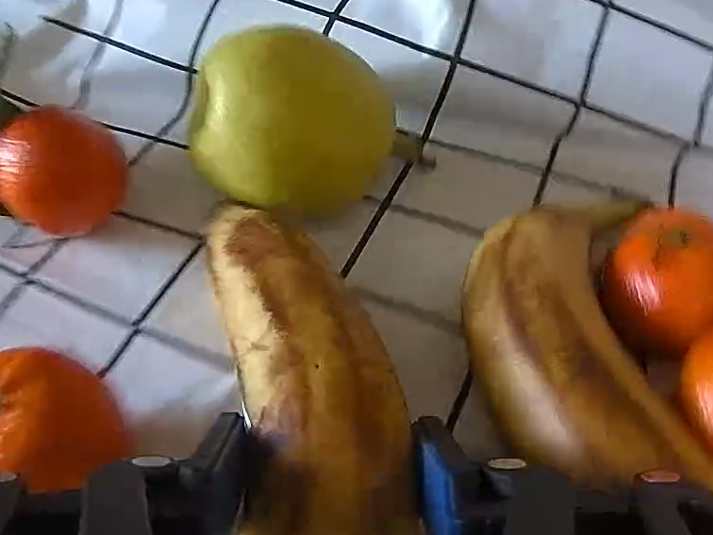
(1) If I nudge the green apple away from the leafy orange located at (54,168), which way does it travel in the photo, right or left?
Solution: right
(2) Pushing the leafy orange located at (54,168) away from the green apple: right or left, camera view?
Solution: left
